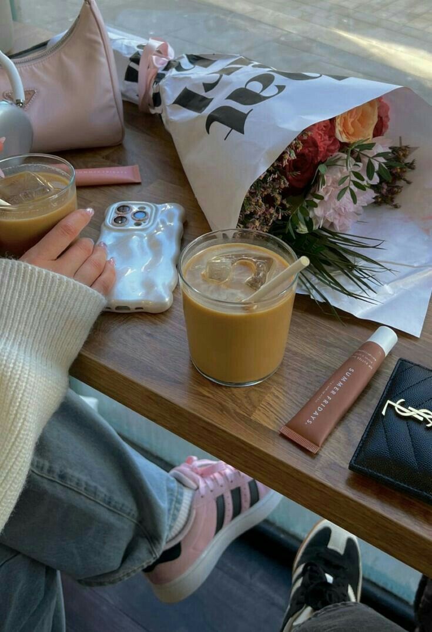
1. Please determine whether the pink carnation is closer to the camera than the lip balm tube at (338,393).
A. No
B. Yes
A
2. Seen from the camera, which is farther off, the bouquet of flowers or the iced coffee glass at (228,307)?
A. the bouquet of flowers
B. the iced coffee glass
A
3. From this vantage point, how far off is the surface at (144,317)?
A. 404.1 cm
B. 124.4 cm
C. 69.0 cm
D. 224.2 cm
C
